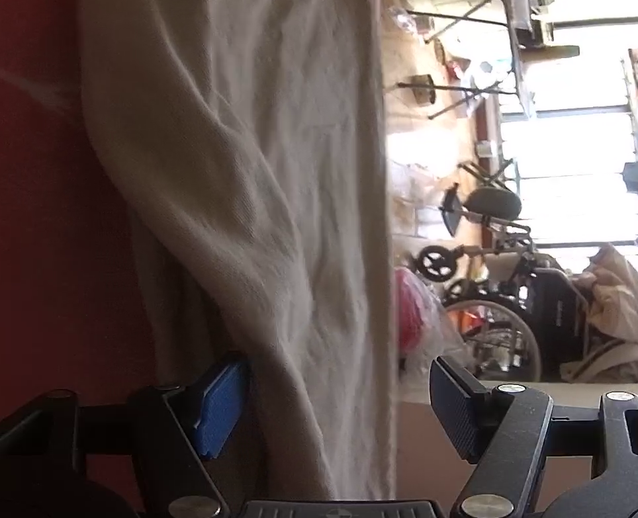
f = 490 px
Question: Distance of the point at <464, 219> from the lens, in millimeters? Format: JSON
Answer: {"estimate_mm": 1995}

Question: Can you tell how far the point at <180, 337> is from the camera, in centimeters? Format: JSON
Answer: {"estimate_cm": 18.1}

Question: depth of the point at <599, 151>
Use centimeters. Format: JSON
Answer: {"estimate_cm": 253.3}

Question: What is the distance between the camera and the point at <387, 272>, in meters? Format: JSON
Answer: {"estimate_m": 0.351}

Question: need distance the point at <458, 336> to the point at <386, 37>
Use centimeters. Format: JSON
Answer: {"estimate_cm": 112.4}

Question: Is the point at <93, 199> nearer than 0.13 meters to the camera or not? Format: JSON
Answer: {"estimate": false}

